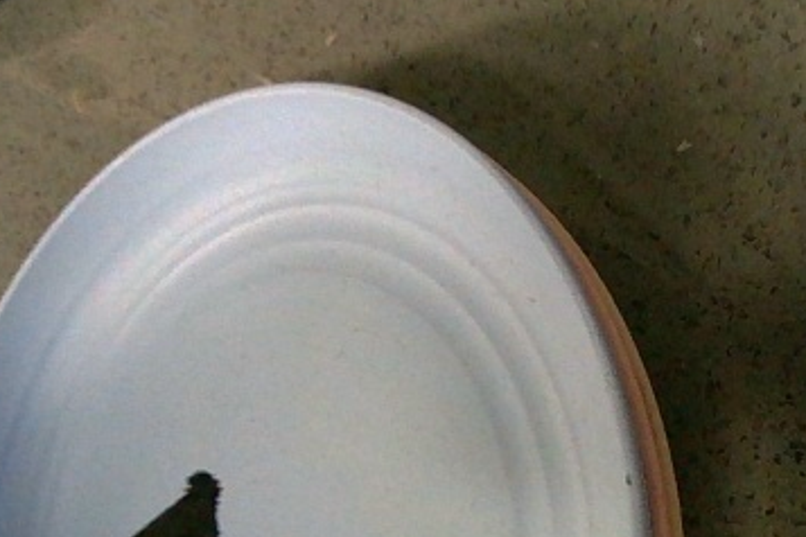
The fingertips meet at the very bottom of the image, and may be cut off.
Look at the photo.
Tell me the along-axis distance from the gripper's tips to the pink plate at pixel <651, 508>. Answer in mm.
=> 37
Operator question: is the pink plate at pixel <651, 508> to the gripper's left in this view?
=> No
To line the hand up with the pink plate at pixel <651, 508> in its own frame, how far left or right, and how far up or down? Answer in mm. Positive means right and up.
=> 21, -33
